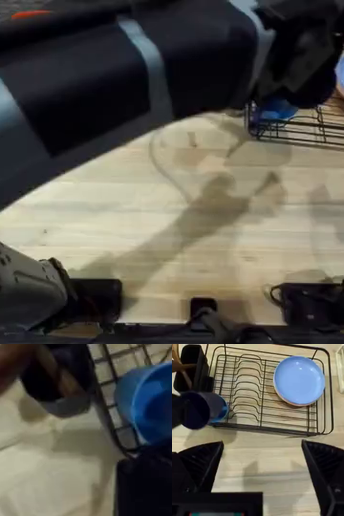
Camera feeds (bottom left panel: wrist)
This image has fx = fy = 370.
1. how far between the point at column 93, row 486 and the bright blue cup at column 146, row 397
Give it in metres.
Looks like 0.137 metres.
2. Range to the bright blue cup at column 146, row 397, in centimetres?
The depth is 30.3 centimetres.
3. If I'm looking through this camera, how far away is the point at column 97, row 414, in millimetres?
I'd say 412 millimetres.
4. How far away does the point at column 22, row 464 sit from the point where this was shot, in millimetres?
It's 397 millimetres away.
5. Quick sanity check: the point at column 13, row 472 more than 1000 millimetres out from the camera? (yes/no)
No.
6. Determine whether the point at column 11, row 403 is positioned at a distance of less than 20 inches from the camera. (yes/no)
Yes.
